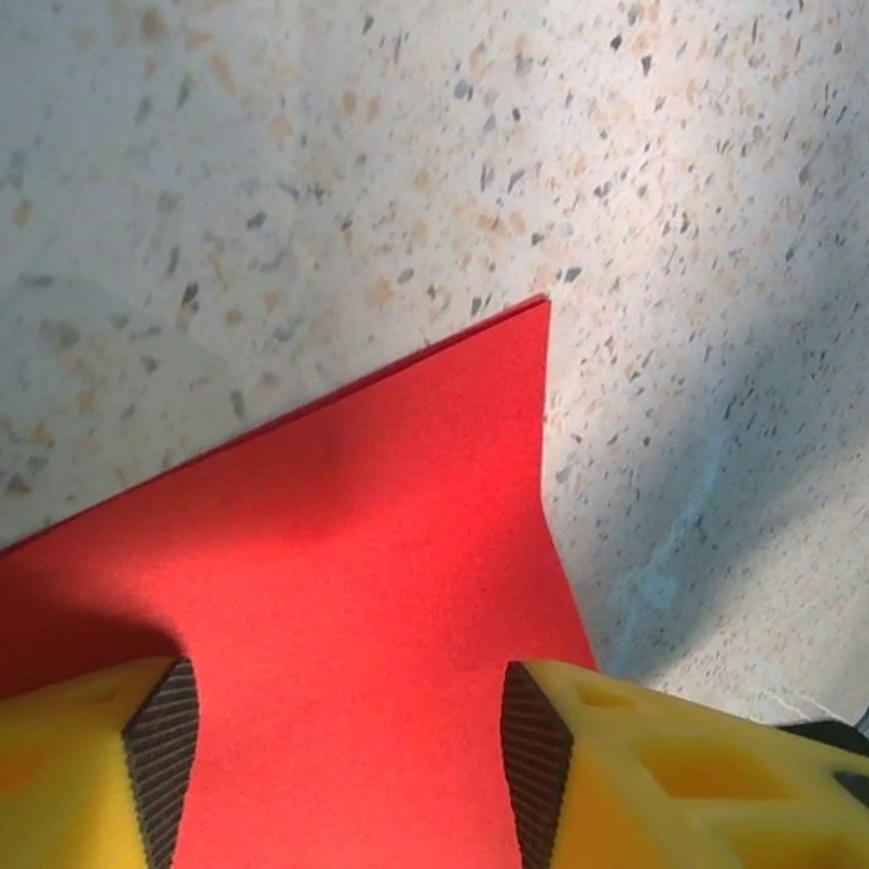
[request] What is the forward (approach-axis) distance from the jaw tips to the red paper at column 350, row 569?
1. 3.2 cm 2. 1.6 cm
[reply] 2. 1.6 cm
